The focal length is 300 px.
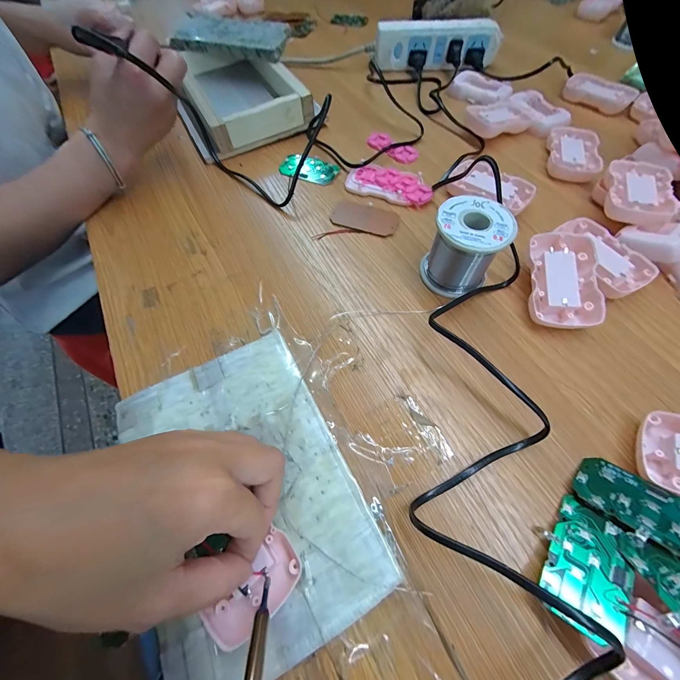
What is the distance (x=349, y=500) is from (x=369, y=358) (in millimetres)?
110

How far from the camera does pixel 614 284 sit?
272mm

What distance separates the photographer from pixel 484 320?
26.8cm

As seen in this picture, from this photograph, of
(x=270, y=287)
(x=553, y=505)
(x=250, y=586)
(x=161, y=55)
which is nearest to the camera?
(x=250, y=586)

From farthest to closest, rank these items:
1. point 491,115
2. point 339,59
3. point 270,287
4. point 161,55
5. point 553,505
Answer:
point 339,59
point 491,115
point 161,55
point 270,287
point 553,505

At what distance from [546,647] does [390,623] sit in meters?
0.10

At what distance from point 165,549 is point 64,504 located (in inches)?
1.53

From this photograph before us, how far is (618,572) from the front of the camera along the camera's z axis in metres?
0.17

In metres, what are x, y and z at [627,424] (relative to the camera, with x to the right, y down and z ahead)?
(0.217, 0.064, 0.223)

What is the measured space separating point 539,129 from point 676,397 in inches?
14.35

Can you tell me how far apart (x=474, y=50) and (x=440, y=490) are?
0.65 meters

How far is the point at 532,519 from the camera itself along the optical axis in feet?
0.65

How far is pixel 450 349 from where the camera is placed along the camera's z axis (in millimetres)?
260

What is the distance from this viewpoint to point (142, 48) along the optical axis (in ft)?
1.08

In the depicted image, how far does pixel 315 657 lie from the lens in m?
0.17

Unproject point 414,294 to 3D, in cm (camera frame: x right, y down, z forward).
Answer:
(7.1, -4.4, 28.3)

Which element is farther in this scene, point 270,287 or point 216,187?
point 216,187

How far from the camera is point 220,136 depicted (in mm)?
380

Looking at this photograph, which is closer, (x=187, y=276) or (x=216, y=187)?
(x=187, y=276)

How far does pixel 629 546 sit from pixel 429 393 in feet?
0.47

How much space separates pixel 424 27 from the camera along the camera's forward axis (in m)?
0.47

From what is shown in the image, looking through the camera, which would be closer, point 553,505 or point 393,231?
point 553,505

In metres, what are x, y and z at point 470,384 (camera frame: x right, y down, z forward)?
(0.107, 0.037, 0.243)
